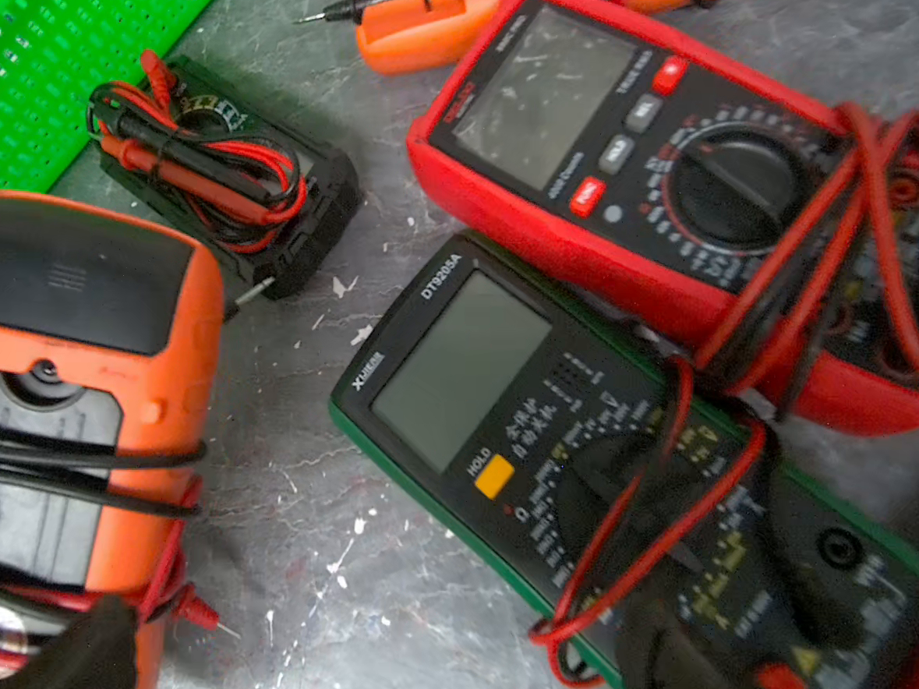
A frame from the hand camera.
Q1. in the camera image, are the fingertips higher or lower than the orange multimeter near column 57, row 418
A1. In the camera image, the fingertips appear lower than the orange multimeter near column 57, row 418.

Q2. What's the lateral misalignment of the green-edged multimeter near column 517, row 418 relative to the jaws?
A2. 41 mm right or so.

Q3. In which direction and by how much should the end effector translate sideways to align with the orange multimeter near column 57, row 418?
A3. Maybe 87 mm left.

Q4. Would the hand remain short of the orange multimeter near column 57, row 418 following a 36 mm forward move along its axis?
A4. yep

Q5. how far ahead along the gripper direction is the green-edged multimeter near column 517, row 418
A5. Close to 79 mm.

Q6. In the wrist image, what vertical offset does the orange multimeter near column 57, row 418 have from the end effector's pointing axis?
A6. Jog 6 mm up.

